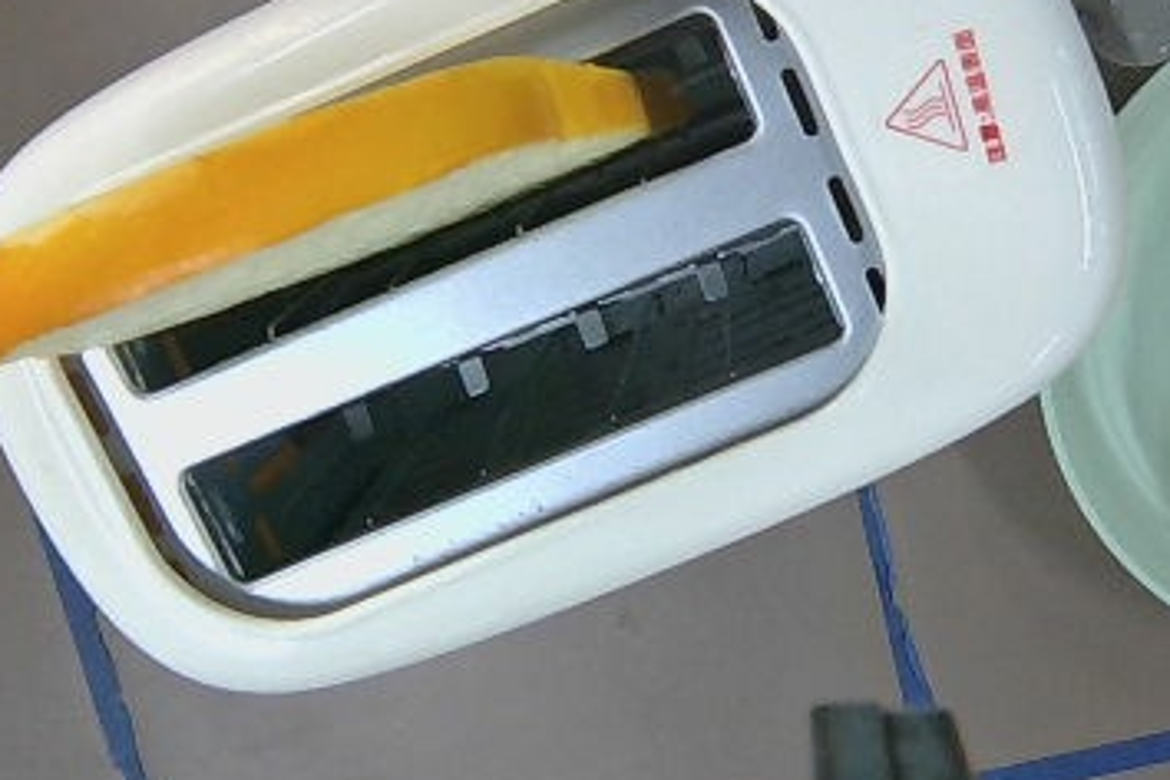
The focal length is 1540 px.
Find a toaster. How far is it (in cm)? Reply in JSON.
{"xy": [421, 447], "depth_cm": 31.9}
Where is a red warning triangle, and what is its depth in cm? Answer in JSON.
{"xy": [930, 114], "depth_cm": 27.8}
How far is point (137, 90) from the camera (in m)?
0.286
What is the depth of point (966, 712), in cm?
47.2
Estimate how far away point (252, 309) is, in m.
0.299
